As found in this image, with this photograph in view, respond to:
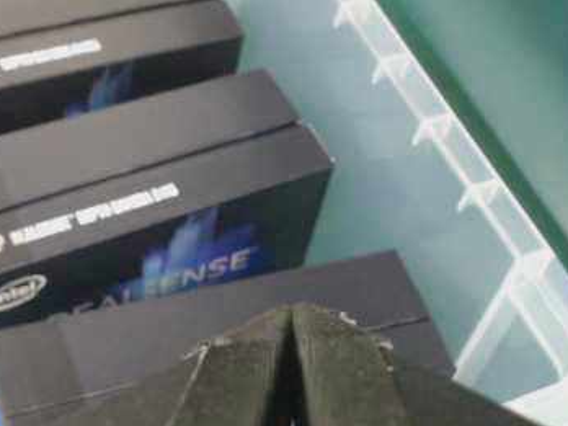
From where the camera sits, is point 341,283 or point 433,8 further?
point 433,8

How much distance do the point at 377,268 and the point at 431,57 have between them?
28.6 cm

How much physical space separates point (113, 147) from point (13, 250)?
5.9cm

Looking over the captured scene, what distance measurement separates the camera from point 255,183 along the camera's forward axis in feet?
1.283

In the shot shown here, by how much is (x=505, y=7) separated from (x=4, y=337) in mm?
394

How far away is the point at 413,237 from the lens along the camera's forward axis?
385 mm

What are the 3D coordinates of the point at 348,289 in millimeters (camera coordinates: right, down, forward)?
(22, 27, 367)

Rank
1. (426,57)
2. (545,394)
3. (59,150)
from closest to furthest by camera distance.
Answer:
(545,394)
(59,150)
(426,57)

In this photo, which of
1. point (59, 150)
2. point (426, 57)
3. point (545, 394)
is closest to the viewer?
point (545, 394)

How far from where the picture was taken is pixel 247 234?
40.9 centimetres

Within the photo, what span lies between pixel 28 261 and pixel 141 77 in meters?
0.110

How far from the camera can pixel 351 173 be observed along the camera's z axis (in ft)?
1.355

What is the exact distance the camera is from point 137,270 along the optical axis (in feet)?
1.276

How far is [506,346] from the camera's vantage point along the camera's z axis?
1.153ft

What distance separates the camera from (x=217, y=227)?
0.395 m

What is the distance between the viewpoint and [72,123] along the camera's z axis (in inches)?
15.55

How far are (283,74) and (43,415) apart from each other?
0.188m

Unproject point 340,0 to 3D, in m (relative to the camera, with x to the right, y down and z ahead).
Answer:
(0.021, -0.078, 0.397)

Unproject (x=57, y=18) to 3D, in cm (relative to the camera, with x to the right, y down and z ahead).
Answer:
(-9.0, -7.7, 42.9)

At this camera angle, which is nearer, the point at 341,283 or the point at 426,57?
the point at 341,283

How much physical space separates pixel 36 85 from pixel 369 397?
328 millimetres

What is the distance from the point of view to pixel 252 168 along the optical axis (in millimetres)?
395
